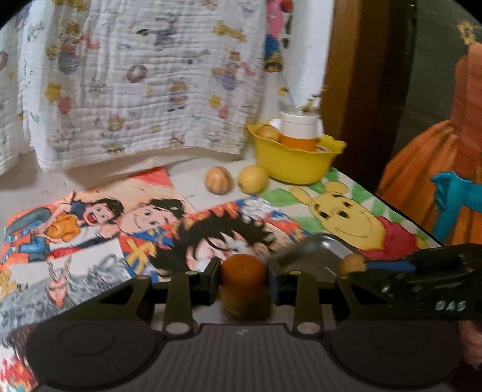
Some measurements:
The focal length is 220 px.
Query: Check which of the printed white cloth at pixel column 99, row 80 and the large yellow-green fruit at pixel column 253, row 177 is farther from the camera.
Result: The large yellow-green fruit.
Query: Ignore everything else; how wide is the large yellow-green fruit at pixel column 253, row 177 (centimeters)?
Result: 5.7 centimeters.
